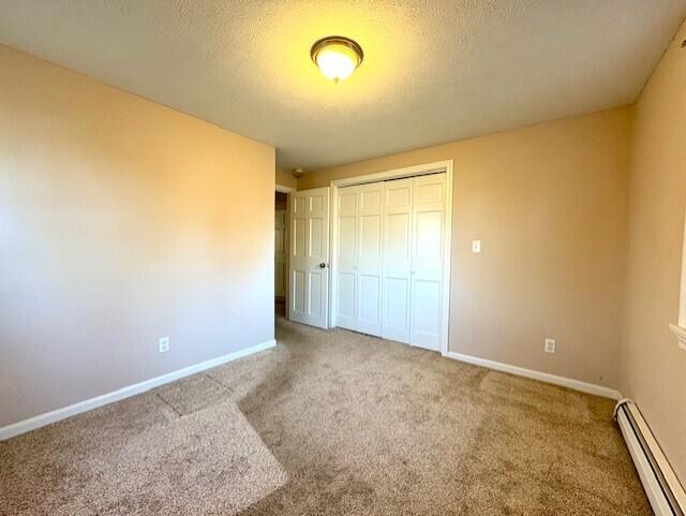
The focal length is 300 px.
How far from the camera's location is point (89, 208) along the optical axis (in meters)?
2.10

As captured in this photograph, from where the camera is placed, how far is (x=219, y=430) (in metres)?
1.91

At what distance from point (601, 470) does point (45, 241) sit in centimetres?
347

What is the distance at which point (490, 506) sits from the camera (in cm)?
137

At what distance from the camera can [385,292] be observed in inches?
151

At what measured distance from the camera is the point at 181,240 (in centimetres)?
264

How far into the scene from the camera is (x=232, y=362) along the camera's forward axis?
9.93 ft

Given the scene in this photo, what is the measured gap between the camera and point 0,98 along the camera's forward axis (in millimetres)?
1749

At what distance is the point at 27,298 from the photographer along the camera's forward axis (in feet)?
6.12

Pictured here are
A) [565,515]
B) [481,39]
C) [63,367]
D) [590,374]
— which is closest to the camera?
[565,515]

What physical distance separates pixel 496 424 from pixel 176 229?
2.84 meters

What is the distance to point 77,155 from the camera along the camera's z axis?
2035mm

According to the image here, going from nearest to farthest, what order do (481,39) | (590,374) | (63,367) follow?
(481,39) → (63,367) → (590,374)

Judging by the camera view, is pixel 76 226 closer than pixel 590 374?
Yes

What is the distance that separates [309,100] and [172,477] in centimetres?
252

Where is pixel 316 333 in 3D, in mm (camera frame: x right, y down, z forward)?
(-350, 999, 4059)

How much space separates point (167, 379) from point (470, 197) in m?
3.24

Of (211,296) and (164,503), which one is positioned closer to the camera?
(164,503)

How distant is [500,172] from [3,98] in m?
3.63

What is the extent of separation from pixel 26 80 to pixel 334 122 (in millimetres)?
2057

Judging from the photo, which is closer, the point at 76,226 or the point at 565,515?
the point at 565,515

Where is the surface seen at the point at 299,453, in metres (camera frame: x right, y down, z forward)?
(-0.24, 1.09, 1.71)

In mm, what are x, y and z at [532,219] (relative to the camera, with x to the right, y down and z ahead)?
(1689, -345, 2723)
